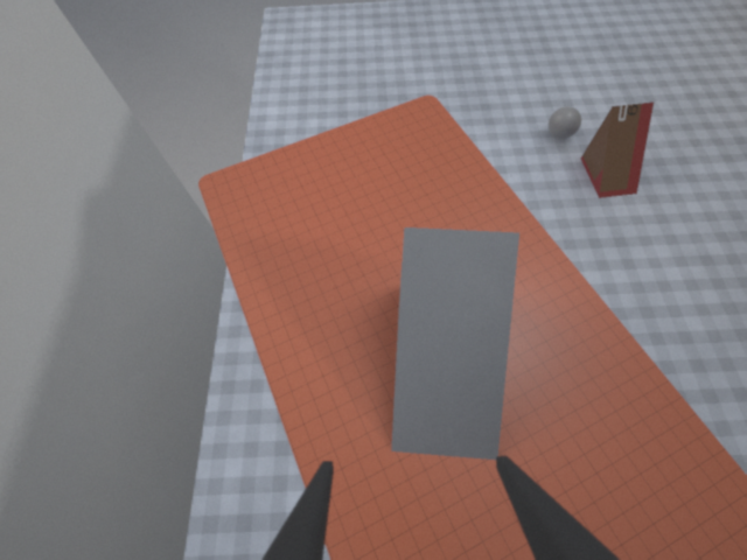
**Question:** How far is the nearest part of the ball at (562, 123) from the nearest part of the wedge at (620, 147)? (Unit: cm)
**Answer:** 2.3 centimeters

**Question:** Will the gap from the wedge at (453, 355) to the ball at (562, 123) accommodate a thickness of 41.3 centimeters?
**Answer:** No

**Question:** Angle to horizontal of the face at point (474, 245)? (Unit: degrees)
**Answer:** 34 degrees

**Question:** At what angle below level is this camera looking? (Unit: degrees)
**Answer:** 63 degrees

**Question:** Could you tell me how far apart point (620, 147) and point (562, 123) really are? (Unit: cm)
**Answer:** 6.6 centimeters

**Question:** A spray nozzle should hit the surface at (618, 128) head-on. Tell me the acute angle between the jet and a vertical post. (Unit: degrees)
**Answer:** 51 degrees

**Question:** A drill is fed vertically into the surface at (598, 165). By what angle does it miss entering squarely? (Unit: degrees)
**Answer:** 90 degrees

